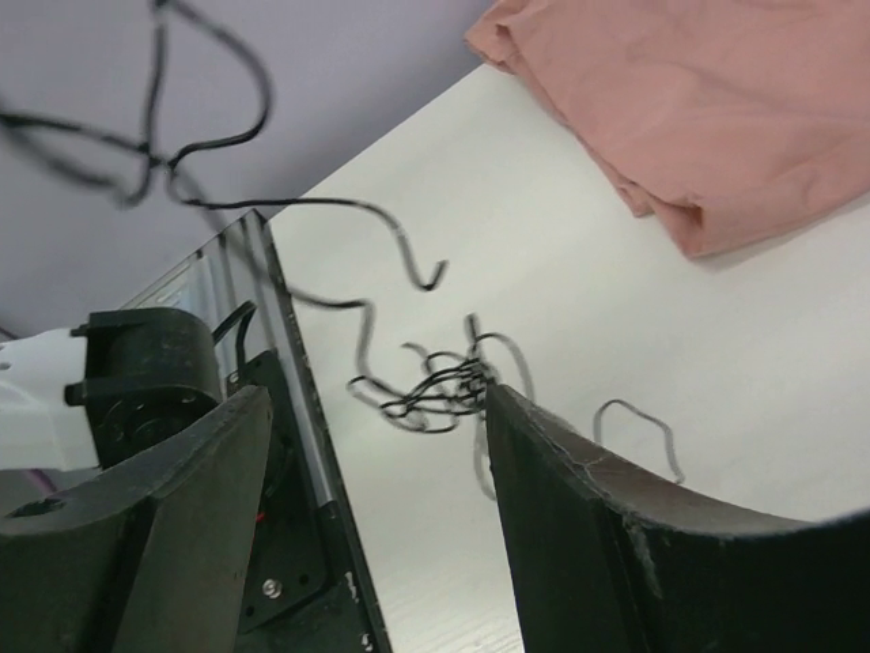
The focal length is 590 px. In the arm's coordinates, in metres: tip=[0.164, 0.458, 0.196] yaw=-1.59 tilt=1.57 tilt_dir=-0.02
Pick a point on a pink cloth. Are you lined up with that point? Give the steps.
Pink cloth: at (749, 108)
Spot straight below the gripper: (568, 582)
Offset right in the picture ≈ 0.162 m
Offset up in the picture ≈ 0.231 m
Picture right, in the arm's axes = (cos(yaw), sin(yaw)) = (cos(-1.59), sin(-1.59)) = (-0.019, -1.000)
Picture up, in the arm's axes = (-sin(yaw), cos(yaw)) = (1.000, -0.019)
Move = offset right × picture right + offset up × picture up = 0.162 × (-0.019, -1.000) + 0.231 × (1.000, -0.019) = (0.228, -0.166) m
New position = tip + move = (0.164, 0.458) + (0.228, -0.166) = (0.392, 0.292) m
Length of the move = √(0.228² + (-0.166)²) = 0.282 m
Lined up (within 0.02 m)? 0.282 ≥ 0.02, so no
